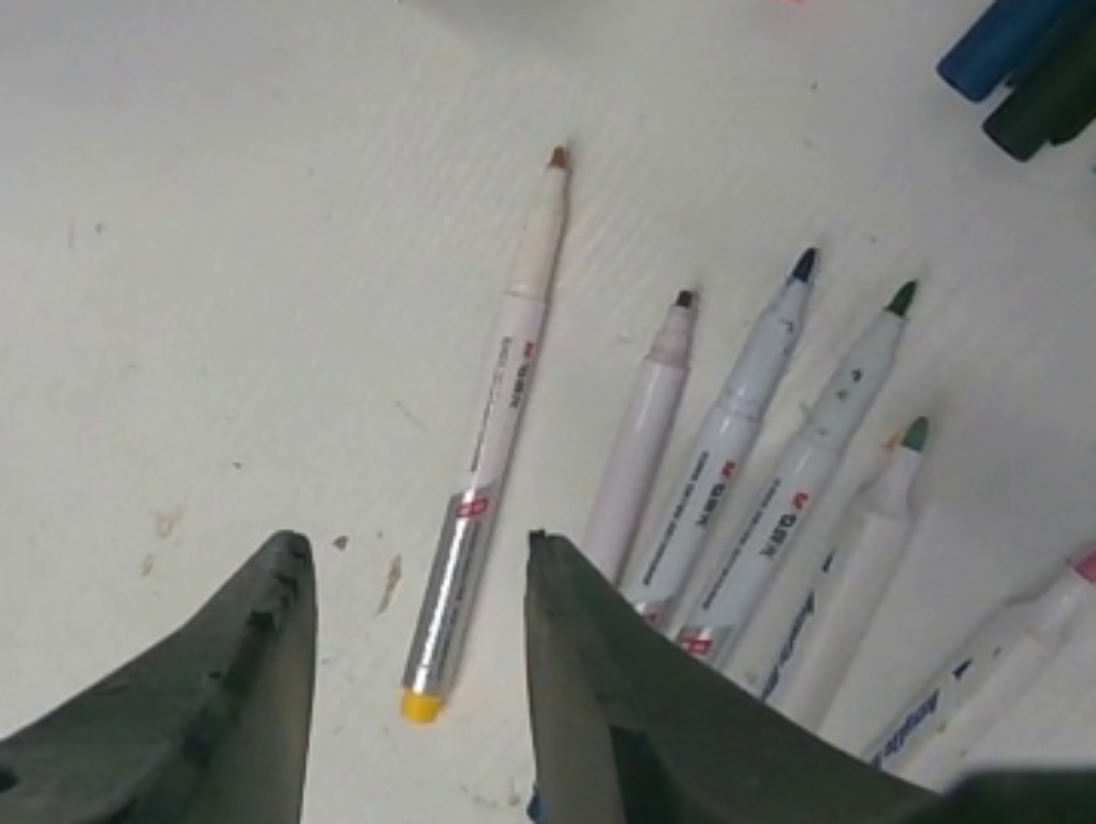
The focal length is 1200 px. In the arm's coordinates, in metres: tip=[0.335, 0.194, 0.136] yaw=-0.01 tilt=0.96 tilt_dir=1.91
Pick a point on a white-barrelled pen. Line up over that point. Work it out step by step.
White-barrelled pen: at (662, 375)
Where the gripper would land: (661, 500)
Error right in the picture ~ 0.000 m
Error up in the picture ~ 0.026 m
Picture right, in the arm's axes = (cos(yaw), sin(yaw)) = (cos(-0.01), sin(-0.01)) = (1.000, -0.010)
Picture up, in the arm's axes = (-sin(yaw), cos(yaw)) = (0.010, 1.000)
Move = error right * picture right + error up * picture up = 0.000 * (1.000, -0.010) + 0.026 * (0.010, 1.000) = (0.000, 0.026) m
Target = tip + move = (0.335, 0.194) + (0.000, 0.026) = (0.335, 0.220) m
Distance to move = sqrt(0.000**2 + 0.026**2) = 0.026 m
Lined up to begin with (within 0.02 m)? 0.026 >= 0.02, so no
